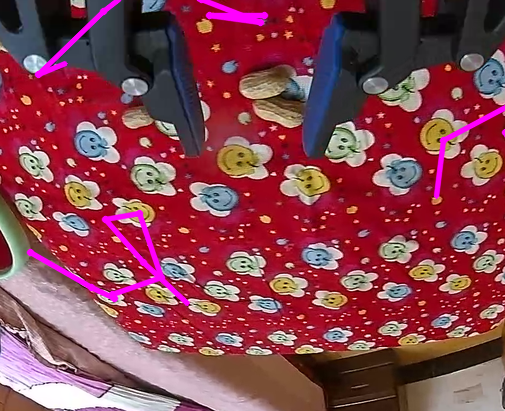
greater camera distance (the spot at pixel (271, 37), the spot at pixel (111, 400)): the spot at pixel (111, 400)
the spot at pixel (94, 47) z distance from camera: 64 mm
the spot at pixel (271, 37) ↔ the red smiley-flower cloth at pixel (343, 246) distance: 189 mm
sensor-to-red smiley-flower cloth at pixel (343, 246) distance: 291 mm
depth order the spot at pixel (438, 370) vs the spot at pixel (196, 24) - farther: the spot at pixel (438, 370)
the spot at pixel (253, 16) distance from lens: 170 mm
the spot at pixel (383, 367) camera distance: 1549 mm
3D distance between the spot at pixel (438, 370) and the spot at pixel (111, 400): 1783 mm
